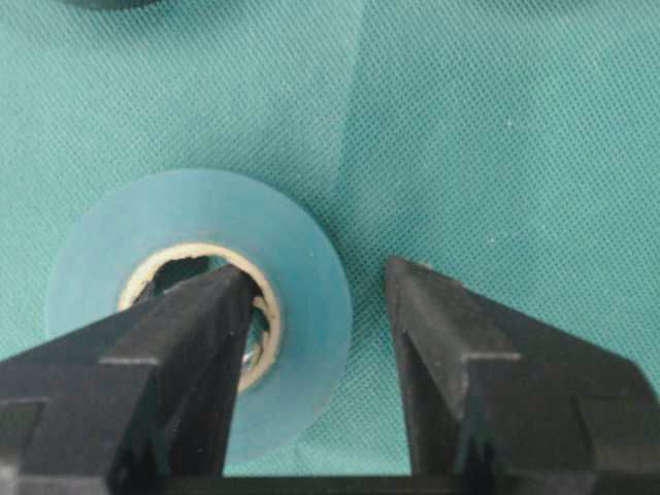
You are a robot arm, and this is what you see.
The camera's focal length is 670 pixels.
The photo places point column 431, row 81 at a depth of sixteen centimetres.
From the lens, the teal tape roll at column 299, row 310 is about fifteen centimetres away.
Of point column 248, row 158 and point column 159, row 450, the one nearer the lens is point column 159, row 450.
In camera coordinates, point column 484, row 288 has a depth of seventeen centimetres.
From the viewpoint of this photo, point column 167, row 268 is fifteen centimetres away.
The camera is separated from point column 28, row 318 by seventeen centimetres.
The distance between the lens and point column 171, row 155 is seventeen centimetres.
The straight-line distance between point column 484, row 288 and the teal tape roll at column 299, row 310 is five centimetres.
